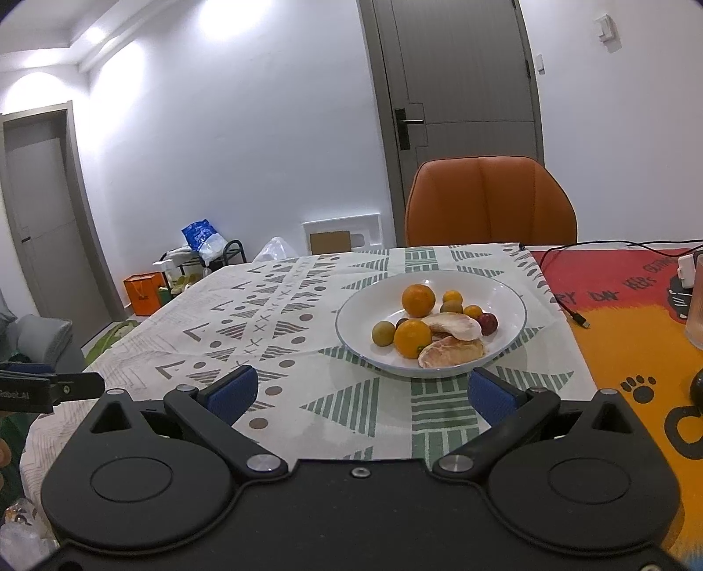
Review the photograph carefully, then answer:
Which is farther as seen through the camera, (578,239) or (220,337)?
(578,239)

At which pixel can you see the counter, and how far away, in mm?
[307, 307], 466 mm

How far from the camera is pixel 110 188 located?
208.1cm

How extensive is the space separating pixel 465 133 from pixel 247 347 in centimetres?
163.2

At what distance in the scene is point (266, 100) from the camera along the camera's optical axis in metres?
1.650

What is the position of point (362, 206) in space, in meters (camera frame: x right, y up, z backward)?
(0.008, 0.479, -1.840)

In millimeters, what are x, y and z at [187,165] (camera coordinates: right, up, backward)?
(-1183, 851, -1904)

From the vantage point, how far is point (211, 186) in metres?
1.941

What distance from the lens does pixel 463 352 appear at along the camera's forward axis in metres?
0.303

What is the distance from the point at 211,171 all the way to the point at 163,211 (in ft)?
1.836

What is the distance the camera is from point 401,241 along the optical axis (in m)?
1.880

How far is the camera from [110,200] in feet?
6.986

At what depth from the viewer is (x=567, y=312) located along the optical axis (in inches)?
14.33

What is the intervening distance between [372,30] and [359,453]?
75.81 inches

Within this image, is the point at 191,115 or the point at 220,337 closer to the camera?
the point at 220,337

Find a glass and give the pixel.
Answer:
[695,316]

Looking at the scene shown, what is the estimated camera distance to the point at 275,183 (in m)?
1.871

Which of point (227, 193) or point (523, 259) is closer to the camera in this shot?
point (523, 259)

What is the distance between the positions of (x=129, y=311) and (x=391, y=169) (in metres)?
2.512
